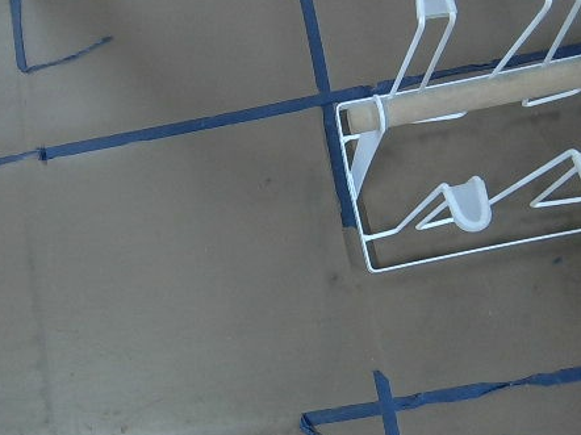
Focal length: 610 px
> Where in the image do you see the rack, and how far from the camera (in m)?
(472, 204), 0.308 m
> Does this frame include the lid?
Nope
